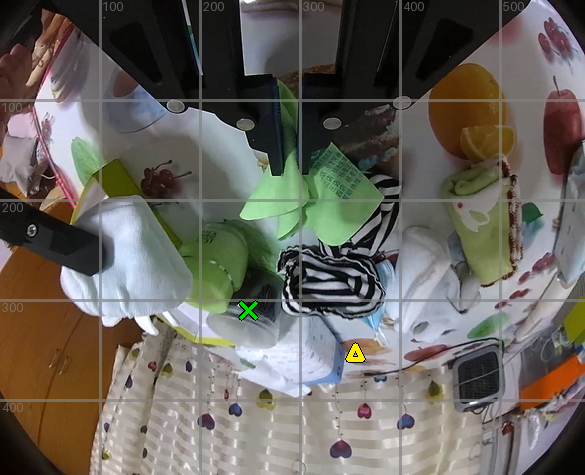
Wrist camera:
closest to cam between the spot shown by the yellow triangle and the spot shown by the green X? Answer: spot shown by the green X
